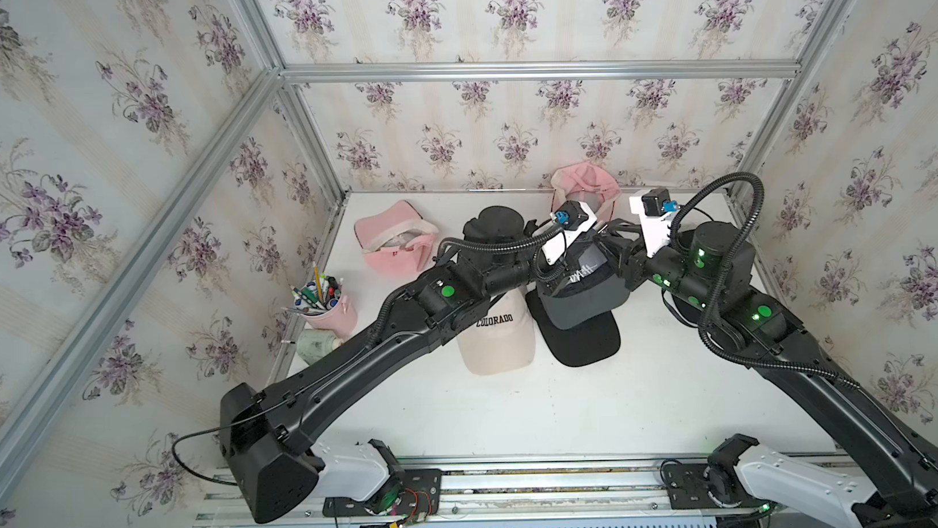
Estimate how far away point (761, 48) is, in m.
0.962
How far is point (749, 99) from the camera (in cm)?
106.0
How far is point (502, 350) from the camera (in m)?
0.921
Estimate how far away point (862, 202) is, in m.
0.843
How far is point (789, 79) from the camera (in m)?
0.989
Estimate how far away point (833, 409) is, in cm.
44.4
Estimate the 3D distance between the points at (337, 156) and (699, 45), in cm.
97.9
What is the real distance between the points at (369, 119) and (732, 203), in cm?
107.6
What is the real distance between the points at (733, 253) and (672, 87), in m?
0.710
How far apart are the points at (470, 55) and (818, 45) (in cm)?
77.3
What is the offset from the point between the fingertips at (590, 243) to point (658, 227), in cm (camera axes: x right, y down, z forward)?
8.0, -2.5, -8.3
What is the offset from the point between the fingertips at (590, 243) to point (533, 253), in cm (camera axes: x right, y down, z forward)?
-9.3, 1.1, -8.3
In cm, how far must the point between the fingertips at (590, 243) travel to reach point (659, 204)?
13.9
